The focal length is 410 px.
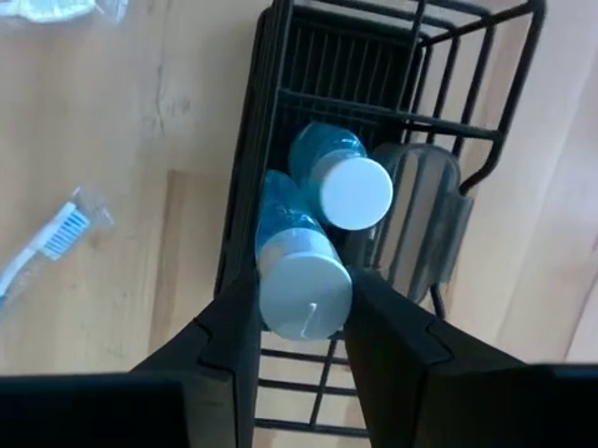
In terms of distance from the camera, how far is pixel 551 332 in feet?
0.900

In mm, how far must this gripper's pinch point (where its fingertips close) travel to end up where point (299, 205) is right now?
31

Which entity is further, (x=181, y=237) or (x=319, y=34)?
(x=181, y=237)

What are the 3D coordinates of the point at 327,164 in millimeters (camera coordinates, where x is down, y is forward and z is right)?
(-17, 118, 8)

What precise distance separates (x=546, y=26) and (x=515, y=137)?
0.180ft

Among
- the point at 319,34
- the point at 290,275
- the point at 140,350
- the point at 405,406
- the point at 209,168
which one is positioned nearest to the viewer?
the point at 405,406

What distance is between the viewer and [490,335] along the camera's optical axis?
0.268 metres

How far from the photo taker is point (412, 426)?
0.067m

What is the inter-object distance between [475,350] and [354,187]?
0.189 feet

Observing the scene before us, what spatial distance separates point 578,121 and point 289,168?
16.3 centimetres

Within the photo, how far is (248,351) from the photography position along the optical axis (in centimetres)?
7.4

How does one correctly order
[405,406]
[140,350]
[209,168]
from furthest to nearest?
[140,350] → [209,168] → [405,406]

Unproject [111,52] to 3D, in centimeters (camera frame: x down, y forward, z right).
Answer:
(-8.3, 18.8, -9.1)

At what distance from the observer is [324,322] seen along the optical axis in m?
0.094

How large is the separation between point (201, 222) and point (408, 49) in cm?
13.2

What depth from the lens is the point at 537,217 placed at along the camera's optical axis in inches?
9.55

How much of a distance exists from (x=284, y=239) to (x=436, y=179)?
0.060 metres

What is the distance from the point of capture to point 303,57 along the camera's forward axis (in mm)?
187

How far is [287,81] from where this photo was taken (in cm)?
19.0

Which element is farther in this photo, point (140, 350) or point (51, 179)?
point (140, 350)

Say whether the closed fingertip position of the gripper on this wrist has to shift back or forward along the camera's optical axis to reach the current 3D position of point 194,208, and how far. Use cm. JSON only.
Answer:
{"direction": "forward", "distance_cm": 10.3}

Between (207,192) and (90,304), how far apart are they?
0.310 feet

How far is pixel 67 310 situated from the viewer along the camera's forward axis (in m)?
0.221

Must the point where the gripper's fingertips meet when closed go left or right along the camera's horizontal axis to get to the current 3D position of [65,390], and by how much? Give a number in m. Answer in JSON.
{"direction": "left", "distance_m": 0.022}

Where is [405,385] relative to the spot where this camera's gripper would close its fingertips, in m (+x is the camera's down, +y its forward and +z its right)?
(0.009, -0.041, 0.015)

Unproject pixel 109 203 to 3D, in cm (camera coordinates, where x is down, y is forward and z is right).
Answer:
(-1.1, 20.5, -10.0)
